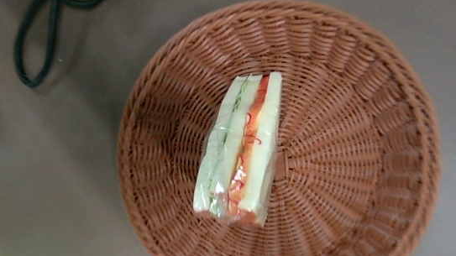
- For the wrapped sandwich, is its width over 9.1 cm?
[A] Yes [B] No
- B
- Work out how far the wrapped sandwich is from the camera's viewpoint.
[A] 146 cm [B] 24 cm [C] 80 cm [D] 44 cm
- B
